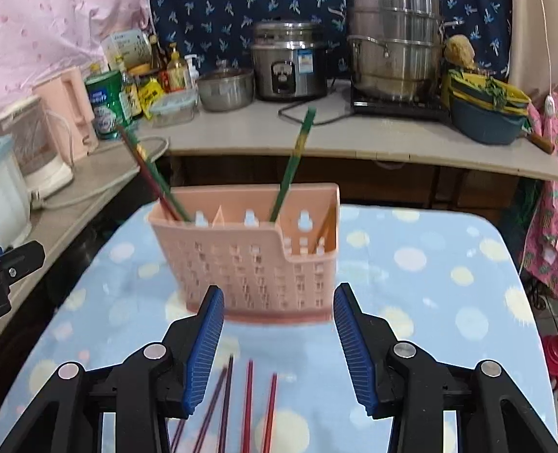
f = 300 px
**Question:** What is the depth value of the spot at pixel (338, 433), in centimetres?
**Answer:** Around 23.4 cm

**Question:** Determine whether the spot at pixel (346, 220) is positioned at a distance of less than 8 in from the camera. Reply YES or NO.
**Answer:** NO

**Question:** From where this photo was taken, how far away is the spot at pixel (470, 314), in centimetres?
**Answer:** Around 31.1 cm

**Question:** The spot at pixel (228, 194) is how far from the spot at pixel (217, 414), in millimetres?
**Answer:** Around 234 mm

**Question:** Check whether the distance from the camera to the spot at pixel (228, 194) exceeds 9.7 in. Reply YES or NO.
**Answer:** YES

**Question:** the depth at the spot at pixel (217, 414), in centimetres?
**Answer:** Around 25.9 cm

